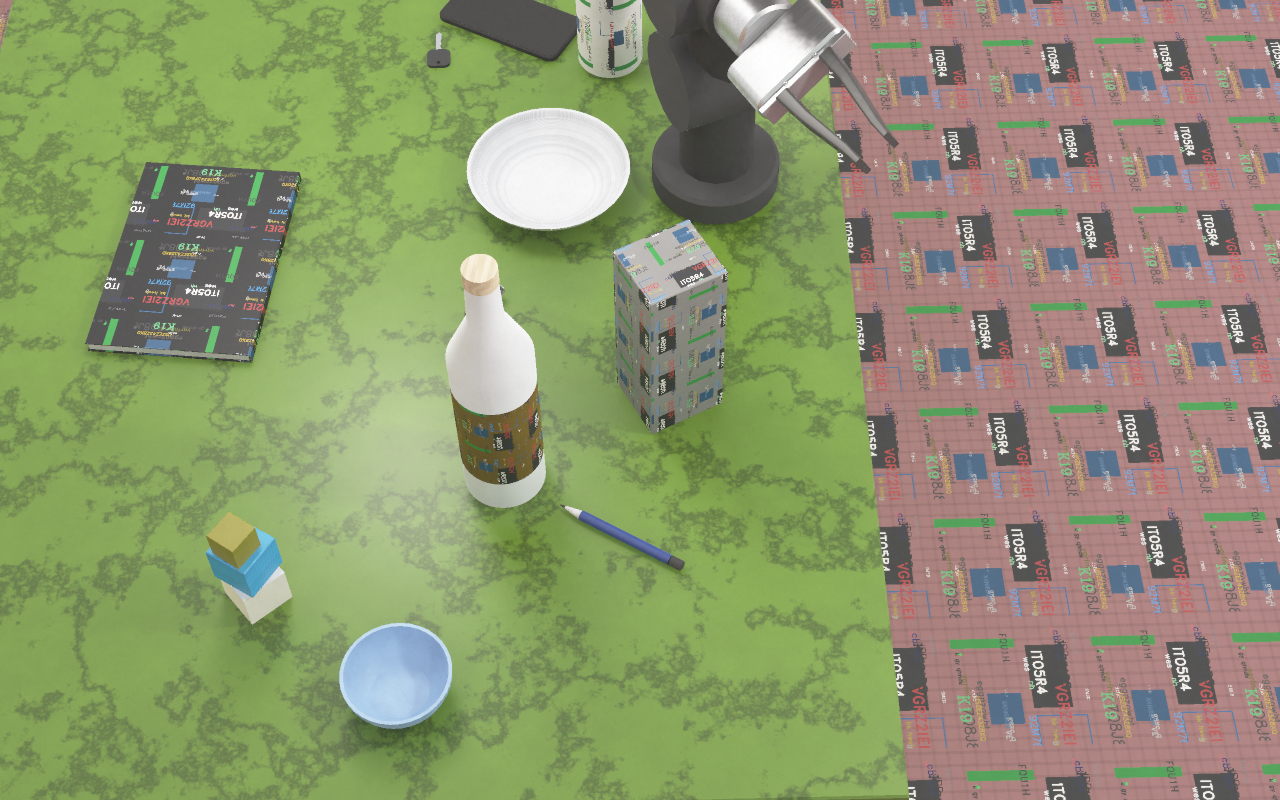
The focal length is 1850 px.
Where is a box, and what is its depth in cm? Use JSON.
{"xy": [670, 325], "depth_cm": 162.3}
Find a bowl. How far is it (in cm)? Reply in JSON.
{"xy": [396, 675], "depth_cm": 159.8}
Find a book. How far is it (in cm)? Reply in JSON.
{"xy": [195, 263], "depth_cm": 185.7}
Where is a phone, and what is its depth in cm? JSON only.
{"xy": [515, 24], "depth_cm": 205.7}
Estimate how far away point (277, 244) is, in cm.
187.0
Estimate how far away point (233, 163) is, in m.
1.951
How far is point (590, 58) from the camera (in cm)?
199.6
